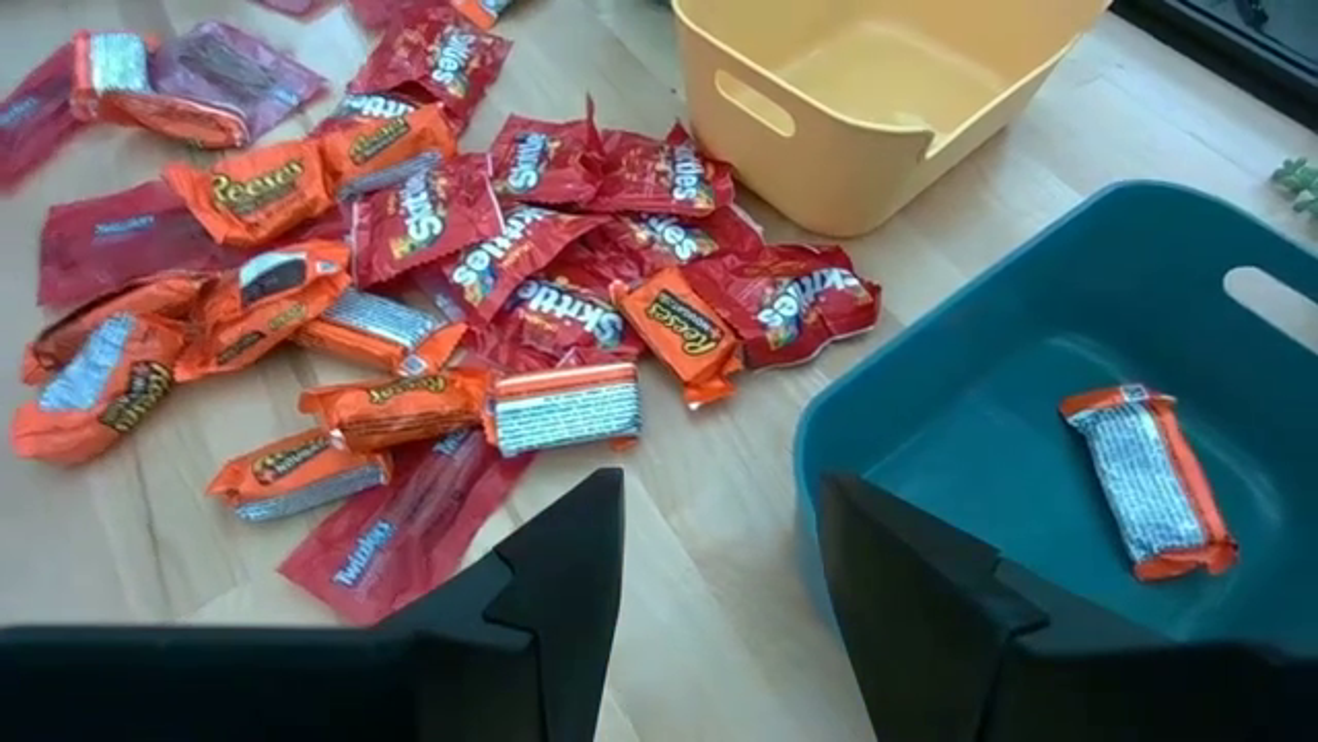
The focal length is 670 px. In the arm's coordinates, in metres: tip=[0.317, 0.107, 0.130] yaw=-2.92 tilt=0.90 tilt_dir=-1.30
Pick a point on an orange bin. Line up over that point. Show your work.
Orange bin: at (849, 91)
Spot straight below the gripper: (714, 641)
Error right in the picture ≈ 0.090 m
Error up in the picture ≈ 0.303 m
Picture right, in the arm's axes = (cos(yaw), sin(yaw)) = (cos(-2.92), sin(-2.92)) = (-0.976, -0.220)
Picture up, in the arm's axes = (-sin(yaw), cos(yaw)) = (0.220, -0.976)
Move = error right × picture right + error up × picture up = 0.090 × (-0.976, -0.220) + 0.303 × (0.220, -0.976) = (-0.021, -0.316) m
Goal = tip + move = (0.317, 0.107) + (-0.021, -0.316) = (0.296, -0.209) m
Distance to move = √((-0.021)² + (-0.316)²) = 0.317 m
Lined up to begin with (within 0.02 m)? 0.317 ≥ 0.02, so no
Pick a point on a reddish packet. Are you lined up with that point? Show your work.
Reddish packet: at (382, 553)
Spot straight below the gripper: (714, 641)
Error right in the picture ≈ -0.117 m
Error up in the picture ≈ 0.026 m
Picture right, in the arm's axes = (cos(yaw), sin(yaw)) = (cos(-2.92), sin(-2.92)) = (-0.976, -0.220)
Picture up, in the arm's axes = (-sin(yaw), cos(yaw)) = (0.220, -0.976)
Move = error right × picture right + error up × picture up = -0.117 × (-0.976, -0.220) + 0.026 × (0.220, -0.976) = (0.120, 0.000) m
Goal = tip + move = (0.317, 0.107) + (0.120, 0.000) = (0.437, 0.107) m
Distance to move = √(0.120² + 0.000²) = 0.120 m
Lined up (within 0.02 m)? 0.120 ≥ 0.02, so no
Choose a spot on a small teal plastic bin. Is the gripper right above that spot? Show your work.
Small teal plastic bin: at (1100, 310)
Spot straight below the gripper: (714, 641)
Error right in the picture ≈ 0.167 m
Error up in the picture ≈ 0.128 m
Picture right, in the arm's axes = (cos(yaw), sin(yaw)) = (cos(-2.92), sin(-2.92)) = (-0.976, -0.220)
Picture up, in the arm's axes = (-sin(yaw), cos(yaw)) = (0.220, -0.976)
Move = error right × picture right + error up × picture up = 0.167 × (-0.976, -0.220) + 0.128 × (0.220, -0.976) = (-0.135, -0.162) m
Goal = tip + move = (0.317, 0.107) + (-0.135, -0.162) = (0.182, -0.055) m
Distance to move = √((-0.135)² + (-0.162)²) = 0.211 m
Lined up (within 0.02 m)? 0.211 ≥ 0.02, so no
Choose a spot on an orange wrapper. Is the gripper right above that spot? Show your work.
Orange wrapper: at (112, 384)
Spot straight below the gripper: (714, 641)
Error right in the picture ≈ -0.233 m
Error up in the picture ≈ 0.089 m
Picture right, in the arm's axes = (cos(yaw), sin(yaw)) = (cos(-2.92), sin(-2.92)) = (-0.976, -0.220)
Picture up, in the arm's axes = (-sin(yaw), cos(yaw)) = (0.220, -0.976)
Move = error right × picture right + error up × picture up = -0.233 × (-0.976, -0.220) + 0.089 × (0.220, -0.976) = (0.247, -0.036) m
Goal = tip + move = (0.317, 0.107) + (0.247, -0.036) = (0.564, 0.071) m
Distance to move = √(0.247² + (-0.036)²) = 0.250 m
Lined up (within 0.02 m)? 0.250 ≥ 0.02, so no
